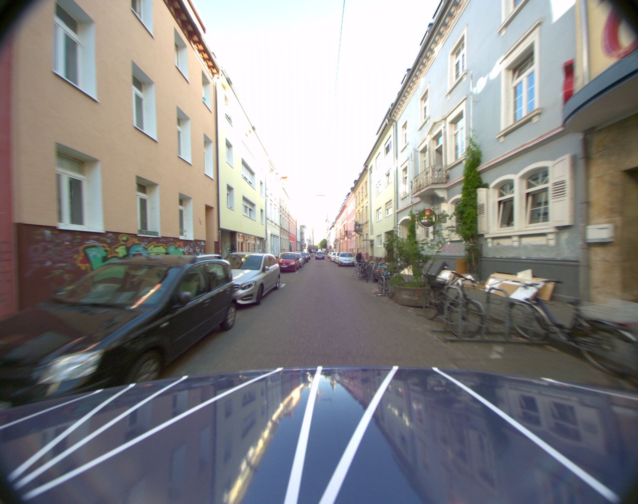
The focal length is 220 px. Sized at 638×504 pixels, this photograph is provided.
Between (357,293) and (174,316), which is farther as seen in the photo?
(357,293)

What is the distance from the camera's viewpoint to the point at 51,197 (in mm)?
4664

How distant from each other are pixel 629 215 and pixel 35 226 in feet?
38.6

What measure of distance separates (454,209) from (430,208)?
1.95 meters

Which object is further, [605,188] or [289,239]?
[289,239]

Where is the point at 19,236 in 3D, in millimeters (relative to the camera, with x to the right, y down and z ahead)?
(-5553, -340, 4139)

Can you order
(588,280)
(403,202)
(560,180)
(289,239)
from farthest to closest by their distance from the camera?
(289,239) → (403,202) → (560,180) → (588,280)

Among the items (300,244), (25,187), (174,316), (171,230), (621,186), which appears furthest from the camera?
(300,244)

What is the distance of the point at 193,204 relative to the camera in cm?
980

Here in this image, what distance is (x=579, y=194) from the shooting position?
17.4 feet

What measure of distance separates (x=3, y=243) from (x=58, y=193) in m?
1.56

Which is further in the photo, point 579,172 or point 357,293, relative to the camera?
point 357,293

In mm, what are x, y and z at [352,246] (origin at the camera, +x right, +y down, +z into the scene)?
(6127, -1423, 42111)

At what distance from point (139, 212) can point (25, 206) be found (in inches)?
135

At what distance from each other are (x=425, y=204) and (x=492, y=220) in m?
4.55

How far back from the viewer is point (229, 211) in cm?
1382

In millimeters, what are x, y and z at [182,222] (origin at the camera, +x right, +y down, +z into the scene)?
(-5884, -1343, 9545)

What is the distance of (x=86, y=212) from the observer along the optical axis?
18.4ft

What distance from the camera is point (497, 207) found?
7.93 metres

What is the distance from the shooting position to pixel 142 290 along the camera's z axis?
299 centimetres

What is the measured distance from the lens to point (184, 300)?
3.59 metres

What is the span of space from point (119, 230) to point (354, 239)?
119ft

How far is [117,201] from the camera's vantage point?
6.16 meters
